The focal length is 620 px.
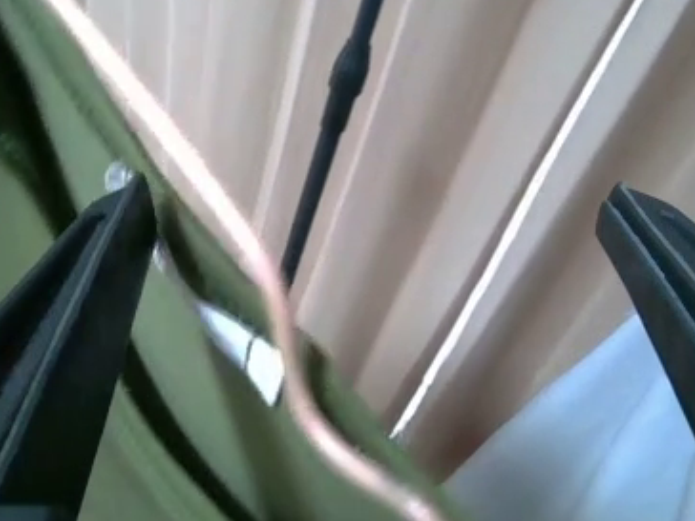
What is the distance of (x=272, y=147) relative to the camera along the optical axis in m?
1.009

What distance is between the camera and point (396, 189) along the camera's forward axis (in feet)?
2.955

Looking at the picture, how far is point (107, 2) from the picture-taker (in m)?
1.255

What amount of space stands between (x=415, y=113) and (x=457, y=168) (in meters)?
0.095

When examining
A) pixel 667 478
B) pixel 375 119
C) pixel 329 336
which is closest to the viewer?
pixel 667 478

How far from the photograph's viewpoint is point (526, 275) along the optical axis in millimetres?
754

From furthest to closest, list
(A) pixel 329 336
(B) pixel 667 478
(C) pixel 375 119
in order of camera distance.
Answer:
1. (A) pixel 329 336
2. (C) pixel 375 119
3. (B) pixel 667 478

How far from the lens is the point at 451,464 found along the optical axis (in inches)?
39.97

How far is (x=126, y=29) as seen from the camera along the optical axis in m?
1.229

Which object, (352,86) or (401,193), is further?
(401,193)

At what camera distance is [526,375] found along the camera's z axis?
831mm

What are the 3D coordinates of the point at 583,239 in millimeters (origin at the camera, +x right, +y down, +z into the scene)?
(276, -24, 733)

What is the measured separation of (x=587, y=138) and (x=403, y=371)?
493 millimetres

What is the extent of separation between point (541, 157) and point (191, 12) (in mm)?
670

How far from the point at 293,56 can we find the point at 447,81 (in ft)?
0.807

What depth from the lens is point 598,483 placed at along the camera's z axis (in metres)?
0.643

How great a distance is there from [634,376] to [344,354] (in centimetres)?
64.5

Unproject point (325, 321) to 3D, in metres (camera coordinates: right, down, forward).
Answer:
(-0.040, 0.113, 1.154)

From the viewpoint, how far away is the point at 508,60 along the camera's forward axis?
66.9cm

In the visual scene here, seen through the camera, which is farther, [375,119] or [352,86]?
[375,119]

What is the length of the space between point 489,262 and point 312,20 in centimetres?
40.7

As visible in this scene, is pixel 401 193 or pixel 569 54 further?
pixel 401 193

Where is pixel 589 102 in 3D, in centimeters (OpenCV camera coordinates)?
(22.2, -14.5, 56.8)
